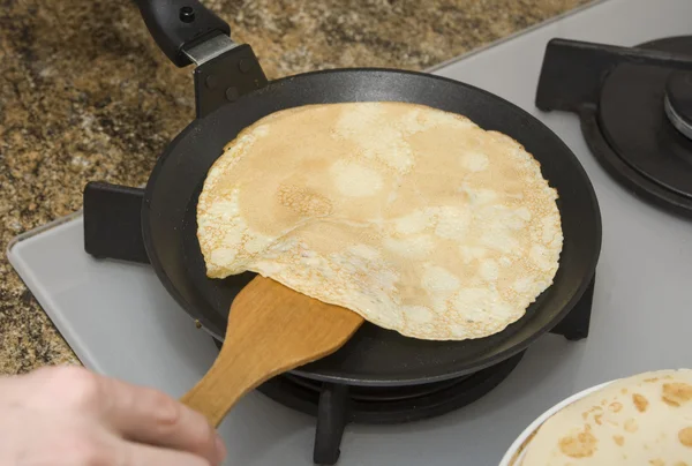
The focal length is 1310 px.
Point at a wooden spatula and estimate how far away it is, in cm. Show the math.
Pixel: (269, 343)
Endpoints: (183, 403), (338, 306)
Apparent size = √((338 - 183)² + (403 - 306)²) = 183 px
True size ≈ 9.2 cm
Distance = focal length × true size / apparent size = 1310 × 9.2 / 183 = 65.9 cm
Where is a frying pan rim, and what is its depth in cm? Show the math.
Pixel: (390, 378)
Endpoints: (141, 219), (601, 243)
Apparent size = √((601 - 141)² + (243 - 219)²) = 461 px
True size ≈ 24.8 cm
Distance = focal length × true size / apparent size = 1310 × 24.8 / 461 = 70.5 cm
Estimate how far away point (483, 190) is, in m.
0.798
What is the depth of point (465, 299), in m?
0.730
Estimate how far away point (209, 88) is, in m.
0.807
